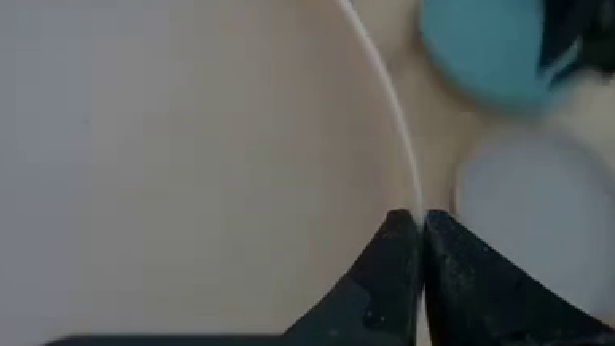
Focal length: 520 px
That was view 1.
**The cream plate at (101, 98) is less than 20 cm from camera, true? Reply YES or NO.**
YES

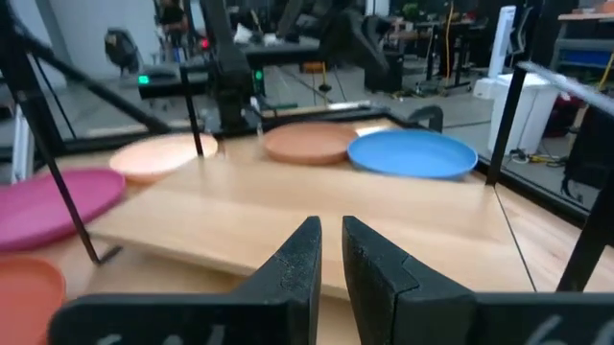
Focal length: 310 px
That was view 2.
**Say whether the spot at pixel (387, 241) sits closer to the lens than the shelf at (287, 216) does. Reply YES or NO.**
YES

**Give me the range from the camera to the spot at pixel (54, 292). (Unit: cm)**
Depth: 27.6 cm.

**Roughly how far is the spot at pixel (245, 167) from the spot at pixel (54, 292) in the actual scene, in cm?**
Straight line: 24.4 cm.

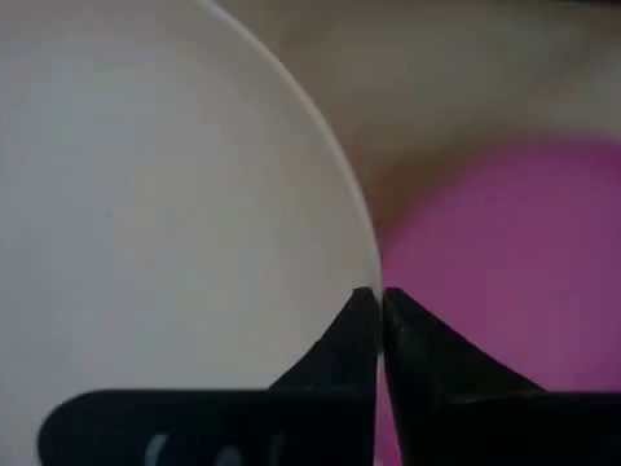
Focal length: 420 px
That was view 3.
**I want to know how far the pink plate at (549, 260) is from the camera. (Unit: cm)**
About 21.1 cm from the camera.

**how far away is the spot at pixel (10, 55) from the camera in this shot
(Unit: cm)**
About 13.3 cm from the camera.

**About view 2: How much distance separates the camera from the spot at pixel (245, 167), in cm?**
That's 43.7 cm.

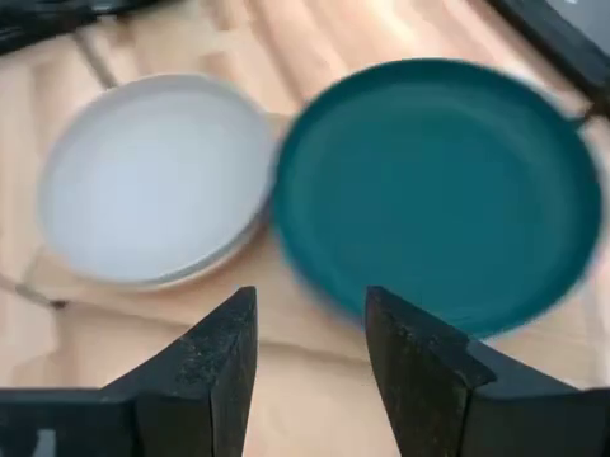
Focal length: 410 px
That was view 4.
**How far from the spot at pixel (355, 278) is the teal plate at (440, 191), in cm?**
Around 8.4 cm, point to point.

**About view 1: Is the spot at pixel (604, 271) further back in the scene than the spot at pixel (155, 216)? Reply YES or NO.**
YES

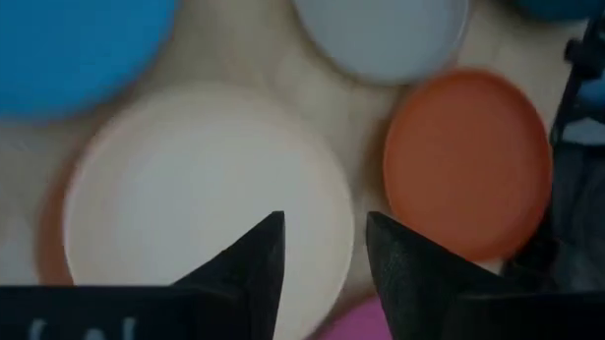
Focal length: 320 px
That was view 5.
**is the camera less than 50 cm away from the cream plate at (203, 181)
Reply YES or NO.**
YES

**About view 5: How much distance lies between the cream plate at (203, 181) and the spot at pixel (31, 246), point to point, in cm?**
That's roughly 14.7 cm.

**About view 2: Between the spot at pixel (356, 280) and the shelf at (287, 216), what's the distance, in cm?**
Looks like 24.2 cm.

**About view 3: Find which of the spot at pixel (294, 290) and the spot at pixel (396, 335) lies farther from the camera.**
The spot at pixel (294, 290), I'd say.

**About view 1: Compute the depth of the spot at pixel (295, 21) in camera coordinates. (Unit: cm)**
Approximately 13.5 cm.

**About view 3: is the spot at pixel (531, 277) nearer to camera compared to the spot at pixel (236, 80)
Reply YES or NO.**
NO

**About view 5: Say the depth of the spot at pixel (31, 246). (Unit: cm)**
I'd estimate 24.9 cm.

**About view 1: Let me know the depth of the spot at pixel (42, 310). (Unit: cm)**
The depth is 15.2 cm.

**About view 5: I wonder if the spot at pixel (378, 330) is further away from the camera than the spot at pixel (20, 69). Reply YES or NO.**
YES

